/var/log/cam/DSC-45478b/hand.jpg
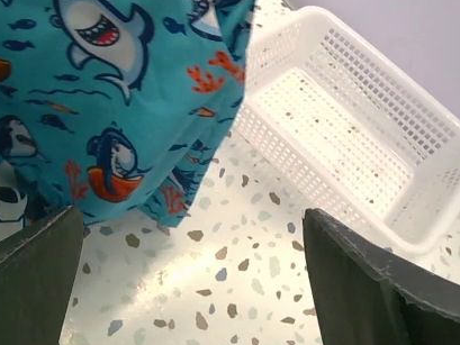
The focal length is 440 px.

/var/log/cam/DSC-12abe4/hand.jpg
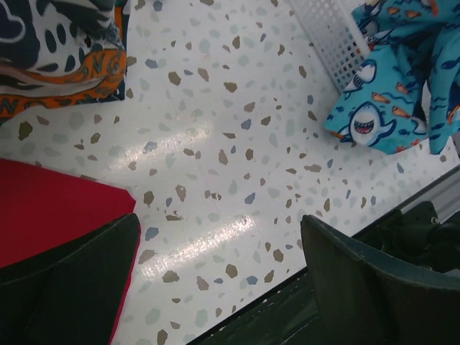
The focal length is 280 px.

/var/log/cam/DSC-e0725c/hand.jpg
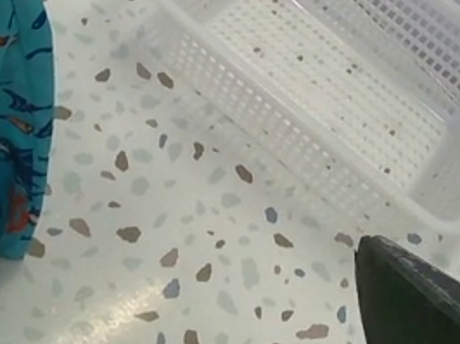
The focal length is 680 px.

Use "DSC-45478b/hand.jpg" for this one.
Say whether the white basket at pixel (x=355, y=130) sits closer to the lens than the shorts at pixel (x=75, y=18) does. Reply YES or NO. NO
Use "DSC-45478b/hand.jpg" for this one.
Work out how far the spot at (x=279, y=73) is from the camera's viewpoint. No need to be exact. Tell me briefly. Its depth is about 723 mm.
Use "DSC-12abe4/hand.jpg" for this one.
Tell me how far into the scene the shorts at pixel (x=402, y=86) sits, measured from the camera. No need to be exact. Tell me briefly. Close to 341 mm.
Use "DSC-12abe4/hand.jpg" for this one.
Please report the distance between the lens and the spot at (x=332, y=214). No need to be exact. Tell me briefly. 429 mm, roughly.
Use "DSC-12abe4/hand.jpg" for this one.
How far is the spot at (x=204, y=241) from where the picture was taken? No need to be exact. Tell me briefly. Its depth is about 352 mm.
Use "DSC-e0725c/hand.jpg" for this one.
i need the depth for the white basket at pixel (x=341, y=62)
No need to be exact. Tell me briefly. Around 742 mm.
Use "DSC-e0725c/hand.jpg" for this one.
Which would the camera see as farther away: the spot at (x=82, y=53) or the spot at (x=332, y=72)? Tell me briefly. It's the spot at (x=332, y=72).
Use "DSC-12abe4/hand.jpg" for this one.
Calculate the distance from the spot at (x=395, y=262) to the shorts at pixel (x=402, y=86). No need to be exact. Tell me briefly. They're about 330 mm apart.
